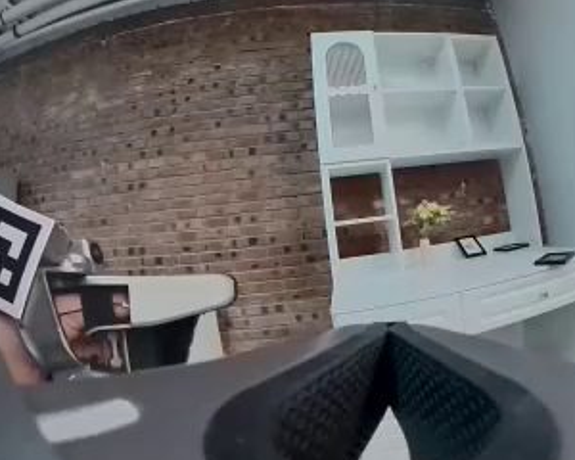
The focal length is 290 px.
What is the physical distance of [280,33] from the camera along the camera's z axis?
1.526 meters

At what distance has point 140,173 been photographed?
1.636 m

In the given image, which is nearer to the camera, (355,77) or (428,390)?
(428,390)

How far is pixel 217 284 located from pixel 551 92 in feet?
5.848

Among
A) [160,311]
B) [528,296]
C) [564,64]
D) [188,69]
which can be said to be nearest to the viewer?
[160,311]

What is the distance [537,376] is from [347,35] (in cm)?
145.1

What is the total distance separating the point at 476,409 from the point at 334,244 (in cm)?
111.9

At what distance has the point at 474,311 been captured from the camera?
0.746 metres

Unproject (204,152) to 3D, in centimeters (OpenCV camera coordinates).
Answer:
(-45.7, -39.9, 157.8)

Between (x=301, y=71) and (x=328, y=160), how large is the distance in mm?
690

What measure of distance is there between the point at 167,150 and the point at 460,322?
1.612 metres

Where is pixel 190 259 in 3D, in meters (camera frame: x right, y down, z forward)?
(-0.503, 0.157, 1.586)

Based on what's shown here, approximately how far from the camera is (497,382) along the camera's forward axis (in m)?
0.061

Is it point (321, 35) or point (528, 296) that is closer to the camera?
point (528, 296)

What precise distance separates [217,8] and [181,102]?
66.6 cm

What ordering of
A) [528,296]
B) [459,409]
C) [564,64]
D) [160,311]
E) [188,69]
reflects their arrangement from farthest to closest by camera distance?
1. [188,69]
2. [564,64]
3. [528,296]
4. [160,311]
5. [459,409]

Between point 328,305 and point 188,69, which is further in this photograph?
point 188,69

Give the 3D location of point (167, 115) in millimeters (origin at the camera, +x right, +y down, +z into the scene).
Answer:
(-705, -611, 1617)

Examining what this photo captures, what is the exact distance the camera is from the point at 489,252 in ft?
3.929

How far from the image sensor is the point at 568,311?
2.716 feet

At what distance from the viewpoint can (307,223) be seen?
58.58 inches

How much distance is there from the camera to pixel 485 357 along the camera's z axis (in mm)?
76

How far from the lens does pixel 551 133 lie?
107.5cm
